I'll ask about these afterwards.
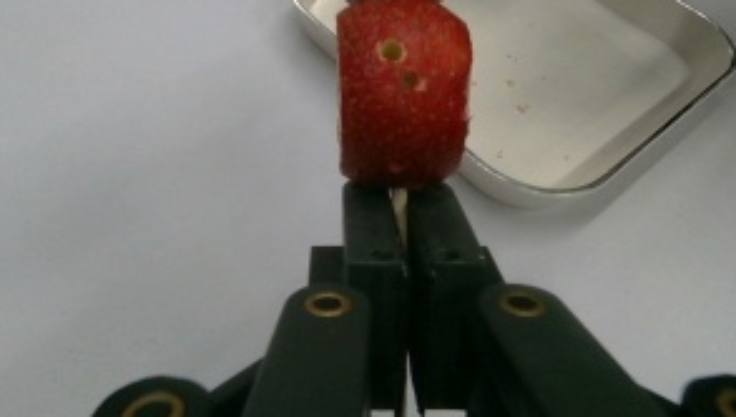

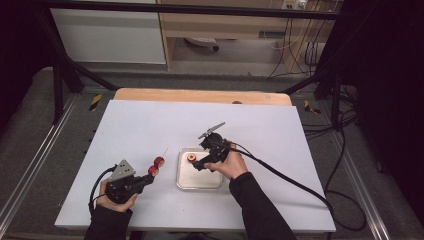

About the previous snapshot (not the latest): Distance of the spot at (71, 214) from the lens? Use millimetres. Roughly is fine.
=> 165 mm.
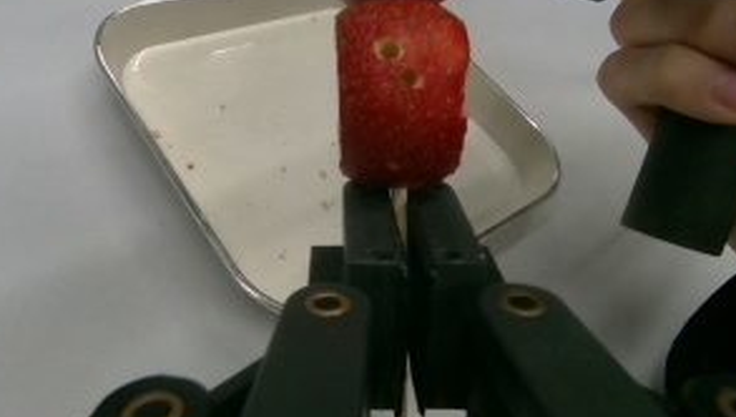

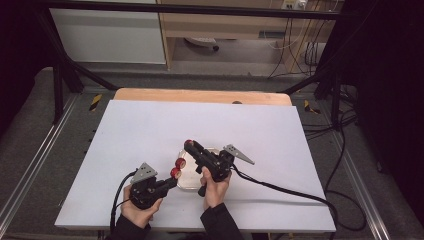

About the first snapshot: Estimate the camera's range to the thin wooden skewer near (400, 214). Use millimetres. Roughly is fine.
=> 95 mm.
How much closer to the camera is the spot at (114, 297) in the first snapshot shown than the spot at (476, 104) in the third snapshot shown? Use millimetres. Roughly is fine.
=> 100 mm.
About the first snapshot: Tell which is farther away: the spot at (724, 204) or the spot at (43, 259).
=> The spot at (724, 204).
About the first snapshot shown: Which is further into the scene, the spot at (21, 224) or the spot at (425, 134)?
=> The spot at (21, 224).
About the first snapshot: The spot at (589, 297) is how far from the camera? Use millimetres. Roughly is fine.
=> 176 mm.
